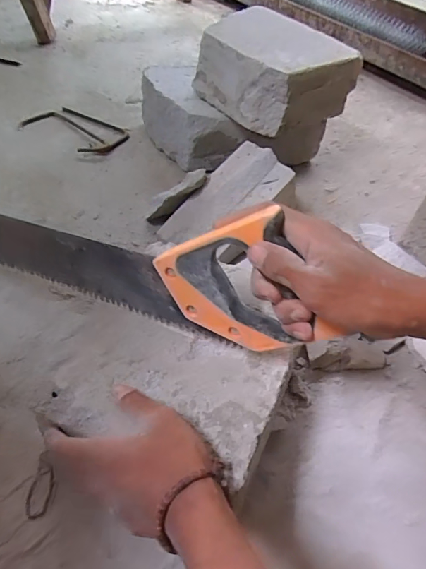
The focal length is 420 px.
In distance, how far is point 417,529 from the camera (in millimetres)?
398

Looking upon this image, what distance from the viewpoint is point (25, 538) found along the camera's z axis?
370 mm

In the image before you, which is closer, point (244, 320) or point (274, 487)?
point (244, 320)

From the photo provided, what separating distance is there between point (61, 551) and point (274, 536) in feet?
0.622

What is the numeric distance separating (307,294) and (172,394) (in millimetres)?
154

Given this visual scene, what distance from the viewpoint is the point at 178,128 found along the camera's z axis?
2.326 ft

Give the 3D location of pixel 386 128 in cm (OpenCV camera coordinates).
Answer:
(37.7, -33.9, 91.9)

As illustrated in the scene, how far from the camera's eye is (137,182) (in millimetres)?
720

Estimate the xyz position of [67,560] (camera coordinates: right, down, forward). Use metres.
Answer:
(-0.125, 0.236, 0.361)

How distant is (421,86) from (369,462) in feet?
3.010

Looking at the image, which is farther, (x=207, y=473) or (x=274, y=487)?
(x=274, y=487)

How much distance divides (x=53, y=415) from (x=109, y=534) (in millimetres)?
122

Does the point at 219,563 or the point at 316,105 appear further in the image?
the point at 316,105

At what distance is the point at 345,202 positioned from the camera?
2.403ft

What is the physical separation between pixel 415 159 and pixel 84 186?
63.9 centimetres

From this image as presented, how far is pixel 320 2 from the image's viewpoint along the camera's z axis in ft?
3.747

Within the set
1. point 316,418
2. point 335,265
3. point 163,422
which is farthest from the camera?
point 316,418

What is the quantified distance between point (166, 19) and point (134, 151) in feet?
2.372

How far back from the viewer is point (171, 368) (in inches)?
14.89

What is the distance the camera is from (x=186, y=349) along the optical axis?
393 millimetres

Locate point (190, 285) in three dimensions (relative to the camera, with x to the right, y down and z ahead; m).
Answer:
(-0.020, 0.001, 0.361)

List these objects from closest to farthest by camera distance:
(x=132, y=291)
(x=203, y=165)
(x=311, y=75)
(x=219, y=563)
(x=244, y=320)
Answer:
(x=219, y=563) < (x=244, y=320) < (x=132, y=291) < (x=311, y=75) < (x=203, y=165)

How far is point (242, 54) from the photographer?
1.962ft
